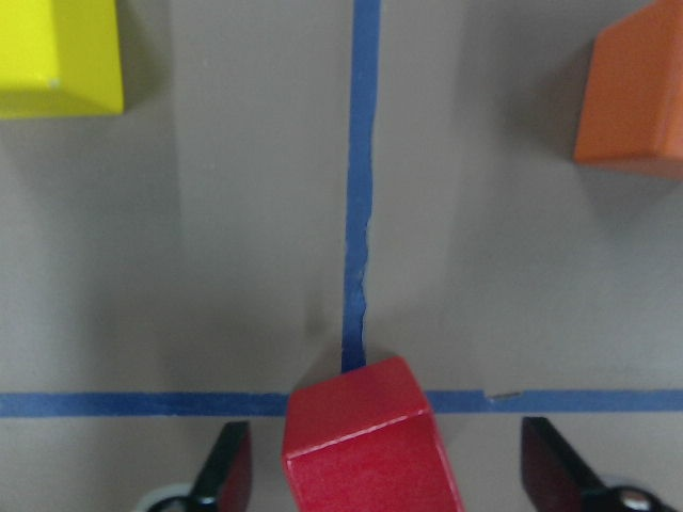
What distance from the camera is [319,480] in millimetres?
170

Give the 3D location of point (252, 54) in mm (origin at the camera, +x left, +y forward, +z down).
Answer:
(37, 194, -79)

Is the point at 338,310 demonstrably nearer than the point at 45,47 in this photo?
No

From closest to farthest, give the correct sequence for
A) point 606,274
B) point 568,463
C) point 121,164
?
point 568,463, point 121,164, point 606,274

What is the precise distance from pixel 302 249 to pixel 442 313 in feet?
0.219

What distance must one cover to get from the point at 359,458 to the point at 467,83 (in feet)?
0.494

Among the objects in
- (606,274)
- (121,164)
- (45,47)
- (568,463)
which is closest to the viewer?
(568,463)

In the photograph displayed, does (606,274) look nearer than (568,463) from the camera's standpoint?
No

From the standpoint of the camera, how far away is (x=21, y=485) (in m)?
0.211

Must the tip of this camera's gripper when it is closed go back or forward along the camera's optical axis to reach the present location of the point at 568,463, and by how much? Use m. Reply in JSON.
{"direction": "back", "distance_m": 0.041}

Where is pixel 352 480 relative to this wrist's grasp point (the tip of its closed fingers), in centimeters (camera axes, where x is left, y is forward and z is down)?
(1.0, 1.1, 2.0)

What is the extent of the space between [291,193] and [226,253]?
0.037 m

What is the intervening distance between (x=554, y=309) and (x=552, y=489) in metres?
0.106

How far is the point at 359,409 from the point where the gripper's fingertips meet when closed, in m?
0.022

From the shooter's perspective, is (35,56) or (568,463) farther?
(35,56)

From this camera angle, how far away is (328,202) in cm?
20.5

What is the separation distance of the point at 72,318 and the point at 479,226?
0.175 m

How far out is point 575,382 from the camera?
0.223 m

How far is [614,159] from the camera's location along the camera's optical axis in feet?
0.597

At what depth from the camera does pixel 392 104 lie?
0.201 meters

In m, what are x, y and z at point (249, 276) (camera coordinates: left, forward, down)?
(0.041, 0.207, 0.009)

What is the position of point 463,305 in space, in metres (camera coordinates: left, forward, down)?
(-0.051, 0.215, 0.022)

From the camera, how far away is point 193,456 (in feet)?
0.709

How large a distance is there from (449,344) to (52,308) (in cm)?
16.8

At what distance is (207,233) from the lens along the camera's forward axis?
0.666 ft

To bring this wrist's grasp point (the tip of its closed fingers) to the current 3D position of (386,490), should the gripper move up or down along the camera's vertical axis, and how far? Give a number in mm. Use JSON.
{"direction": "down", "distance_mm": 24}

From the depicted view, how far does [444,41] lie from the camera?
0.199 meters
